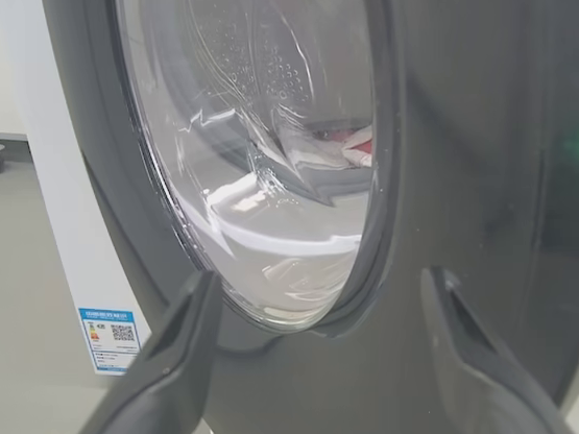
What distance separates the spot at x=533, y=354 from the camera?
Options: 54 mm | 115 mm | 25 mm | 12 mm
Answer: 115 mm
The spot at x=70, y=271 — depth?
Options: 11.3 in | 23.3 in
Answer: 23.3 in
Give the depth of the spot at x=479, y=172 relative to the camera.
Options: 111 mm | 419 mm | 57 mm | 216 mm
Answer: 111 mm
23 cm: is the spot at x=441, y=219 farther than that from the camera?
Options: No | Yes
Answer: No
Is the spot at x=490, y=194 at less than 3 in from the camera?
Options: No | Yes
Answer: No
